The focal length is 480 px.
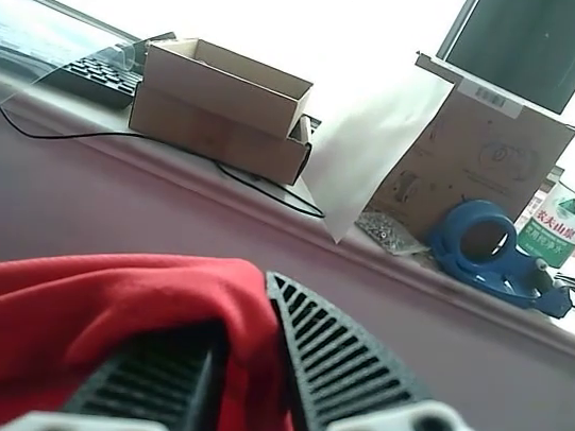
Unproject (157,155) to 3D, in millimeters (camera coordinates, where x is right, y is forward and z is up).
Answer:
(-149, 551, 69)

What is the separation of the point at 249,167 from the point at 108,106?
19.9 centimetres

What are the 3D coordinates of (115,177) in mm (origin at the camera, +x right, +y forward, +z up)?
(-199, 557, 44)

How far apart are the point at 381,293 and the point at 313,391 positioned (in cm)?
51.1

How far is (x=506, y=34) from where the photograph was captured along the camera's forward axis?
2.432 feet

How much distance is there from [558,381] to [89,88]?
707mm

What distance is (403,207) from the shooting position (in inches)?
24.48

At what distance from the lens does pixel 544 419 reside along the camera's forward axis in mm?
641

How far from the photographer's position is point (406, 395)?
8.8 cm

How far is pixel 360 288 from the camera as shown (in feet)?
1.919

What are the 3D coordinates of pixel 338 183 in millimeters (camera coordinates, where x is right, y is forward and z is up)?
(62, 576, 39)

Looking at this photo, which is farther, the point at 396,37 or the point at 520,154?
the point at 396,37

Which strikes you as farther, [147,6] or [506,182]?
[147,6]

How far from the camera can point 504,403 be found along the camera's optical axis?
2.081ft

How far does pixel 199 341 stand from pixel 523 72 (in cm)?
80.5

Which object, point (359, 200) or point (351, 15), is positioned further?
point (351, 15)

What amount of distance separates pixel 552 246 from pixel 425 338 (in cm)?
22.4

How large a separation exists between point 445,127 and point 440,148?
0.025 metres

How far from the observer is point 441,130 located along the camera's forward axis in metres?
0.582

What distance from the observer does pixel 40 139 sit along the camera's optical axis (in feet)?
1.794

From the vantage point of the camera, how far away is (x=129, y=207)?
0.569 m
